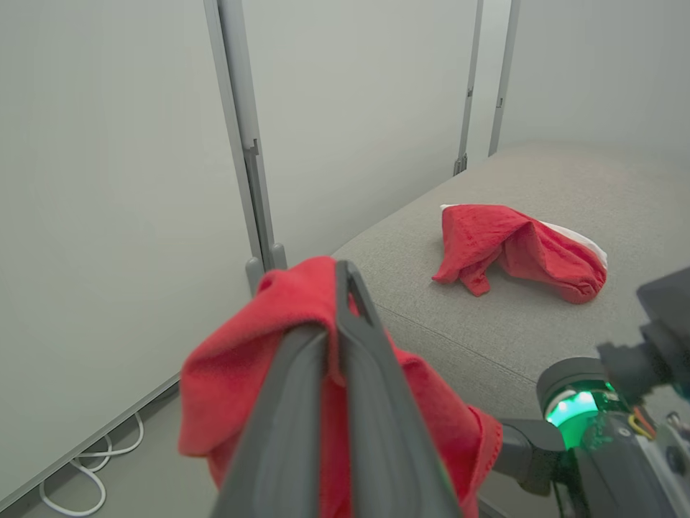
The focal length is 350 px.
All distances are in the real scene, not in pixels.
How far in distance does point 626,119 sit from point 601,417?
4.499ft

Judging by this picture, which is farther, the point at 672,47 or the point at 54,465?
the point at 672,47

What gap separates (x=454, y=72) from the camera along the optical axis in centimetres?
127.1

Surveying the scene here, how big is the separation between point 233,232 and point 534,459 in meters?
0.71

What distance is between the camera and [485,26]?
1.26 metres

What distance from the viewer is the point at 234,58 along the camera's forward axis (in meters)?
0.64

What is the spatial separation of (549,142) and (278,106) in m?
0.97

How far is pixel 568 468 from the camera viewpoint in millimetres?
135

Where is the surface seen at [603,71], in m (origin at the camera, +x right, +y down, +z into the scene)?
(0.842, -0.610, 1.094)

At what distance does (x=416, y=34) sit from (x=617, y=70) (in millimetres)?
659

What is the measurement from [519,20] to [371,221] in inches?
34.98

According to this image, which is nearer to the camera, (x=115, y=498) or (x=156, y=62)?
(x=156, y=62)

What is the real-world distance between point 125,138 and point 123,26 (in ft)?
0.53

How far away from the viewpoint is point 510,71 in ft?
4.23

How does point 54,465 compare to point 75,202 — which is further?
point 54,465

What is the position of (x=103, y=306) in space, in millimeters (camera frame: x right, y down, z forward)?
(-411, 82, 589)

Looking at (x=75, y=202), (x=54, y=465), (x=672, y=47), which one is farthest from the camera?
(x=672, y=47)

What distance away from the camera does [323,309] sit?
0.08 meters

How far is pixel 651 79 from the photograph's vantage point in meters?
1.02

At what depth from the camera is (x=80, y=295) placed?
0.55 meters

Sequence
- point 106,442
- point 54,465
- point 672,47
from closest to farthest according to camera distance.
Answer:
1. point 54,465
2. point 106,442
3. point 672,47

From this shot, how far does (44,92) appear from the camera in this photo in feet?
1.44

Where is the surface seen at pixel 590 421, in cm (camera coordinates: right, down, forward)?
(10.3, 6.9, 14.6)
